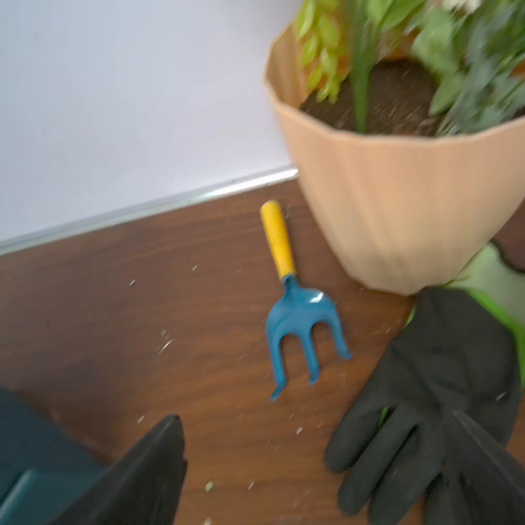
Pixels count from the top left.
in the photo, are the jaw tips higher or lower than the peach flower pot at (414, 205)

In the photo, the jaw tips appear lower than the peach flower pot at (414, 205).

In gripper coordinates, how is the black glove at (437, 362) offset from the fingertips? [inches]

The TCP reaches the black glove at (437, 362) after a tool-frame translation of 4.4 inches right, 3.2 inches down and 4.5 inches forward.

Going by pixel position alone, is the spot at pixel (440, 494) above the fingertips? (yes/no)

No.

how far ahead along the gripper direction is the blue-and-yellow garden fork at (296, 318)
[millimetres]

Close to 175 millimetres.

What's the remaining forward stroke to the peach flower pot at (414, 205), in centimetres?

About 10.0 centimetres.

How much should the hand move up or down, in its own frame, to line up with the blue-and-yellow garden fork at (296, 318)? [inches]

Move the gripper 3.4 inches down.

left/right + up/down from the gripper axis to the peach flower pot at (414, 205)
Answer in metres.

The gripper should go 0.066 metres right and 0.041 metres up.

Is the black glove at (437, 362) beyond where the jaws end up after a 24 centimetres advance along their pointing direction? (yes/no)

no

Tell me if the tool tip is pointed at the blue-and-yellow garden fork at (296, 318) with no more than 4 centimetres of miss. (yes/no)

no

